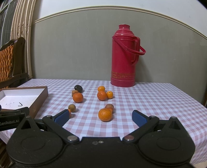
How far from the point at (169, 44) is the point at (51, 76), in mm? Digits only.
951
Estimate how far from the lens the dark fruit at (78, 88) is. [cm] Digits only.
42.9
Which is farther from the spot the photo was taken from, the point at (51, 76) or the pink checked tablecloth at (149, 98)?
point at (51, 76)
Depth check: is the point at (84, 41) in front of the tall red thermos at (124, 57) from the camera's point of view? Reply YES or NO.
NO
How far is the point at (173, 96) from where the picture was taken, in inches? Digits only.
15.3
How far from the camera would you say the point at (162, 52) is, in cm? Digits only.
56.1
